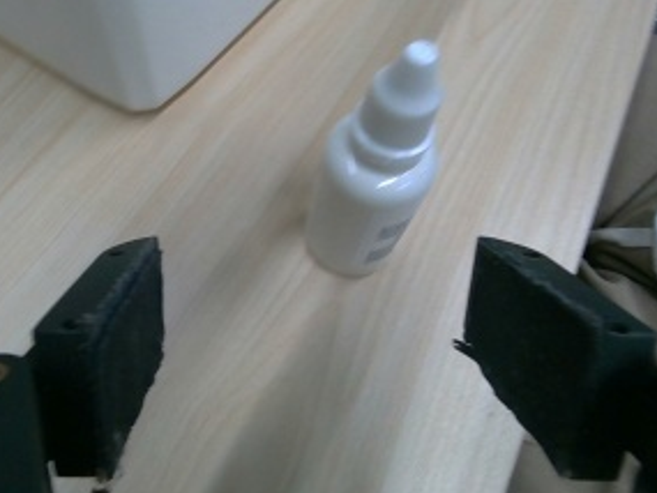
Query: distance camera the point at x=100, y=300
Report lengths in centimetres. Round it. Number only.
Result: 7
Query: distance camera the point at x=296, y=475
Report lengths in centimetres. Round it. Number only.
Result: 14
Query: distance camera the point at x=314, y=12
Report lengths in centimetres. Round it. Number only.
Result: 22
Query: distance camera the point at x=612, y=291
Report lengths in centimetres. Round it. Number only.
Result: 29
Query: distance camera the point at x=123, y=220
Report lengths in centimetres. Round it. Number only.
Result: 17
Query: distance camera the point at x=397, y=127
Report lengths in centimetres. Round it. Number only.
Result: 11
